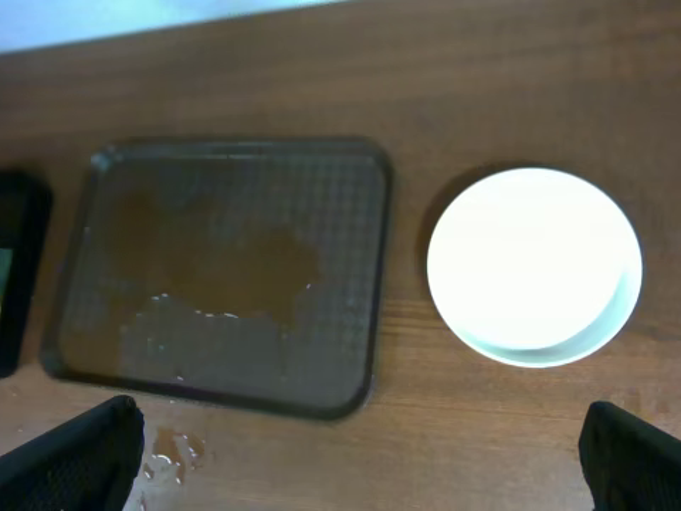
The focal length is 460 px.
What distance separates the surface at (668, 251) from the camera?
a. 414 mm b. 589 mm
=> a
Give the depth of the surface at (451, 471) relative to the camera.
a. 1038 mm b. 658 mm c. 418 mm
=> c
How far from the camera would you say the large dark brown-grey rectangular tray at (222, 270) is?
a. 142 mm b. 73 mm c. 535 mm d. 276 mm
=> c
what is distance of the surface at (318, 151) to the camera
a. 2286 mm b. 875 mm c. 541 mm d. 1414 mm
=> c
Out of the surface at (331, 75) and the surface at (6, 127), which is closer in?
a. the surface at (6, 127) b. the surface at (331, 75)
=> b
